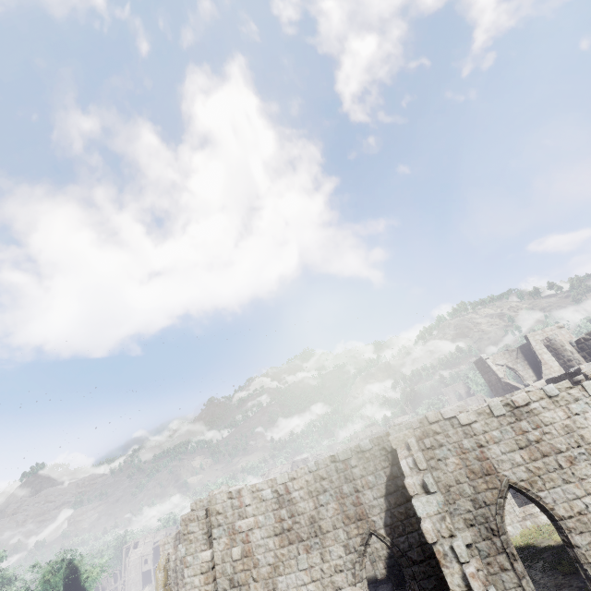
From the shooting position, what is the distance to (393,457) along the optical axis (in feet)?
38.8

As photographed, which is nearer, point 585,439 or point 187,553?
point 585,439

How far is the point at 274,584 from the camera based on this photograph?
37.5ft

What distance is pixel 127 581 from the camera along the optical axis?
63125 mm

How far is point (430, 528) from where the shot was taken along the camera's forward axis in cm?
677

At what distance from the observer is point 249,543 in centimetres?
1227

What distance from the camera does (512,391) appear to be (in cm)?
2769

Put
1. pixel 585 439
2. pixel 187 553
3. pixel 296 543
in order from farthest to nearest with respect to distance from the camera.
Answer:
pixel 187 553 → pixel 296 543 → pixel 585 439

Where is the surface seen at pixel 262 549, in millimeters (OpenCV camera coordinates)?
(-1335, 10358, 12031)

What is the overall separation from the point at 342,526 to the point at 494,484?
19.1ft

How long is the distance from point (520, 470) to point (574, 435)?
2.22 meters

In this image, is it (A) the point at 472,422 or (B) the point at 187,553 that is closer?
(A) the point at 472,422

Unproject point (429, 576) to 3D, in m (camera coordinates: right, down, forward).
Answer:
(4.58, 9.58, 10.06)

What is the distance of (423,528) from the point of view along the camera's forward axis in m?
6.81

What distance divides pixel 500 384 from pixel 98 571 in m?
42.7

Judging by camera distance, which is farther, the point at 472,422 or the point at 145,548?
the point at 145,548

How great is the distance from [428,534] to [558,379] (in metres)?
15.9

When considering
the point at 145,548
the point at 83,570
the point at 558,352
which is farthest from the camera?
the point at 145,548

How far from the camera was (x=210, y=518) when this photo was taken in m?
13.1

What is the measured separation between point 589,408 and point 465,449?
4.42 metres

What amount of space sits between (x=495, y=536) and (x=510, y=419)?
384 centimetres

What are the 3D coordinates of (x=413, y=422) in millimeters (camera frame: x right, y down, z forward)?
(4806, 5183, 12062)

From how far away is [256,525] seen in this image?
40.9ft
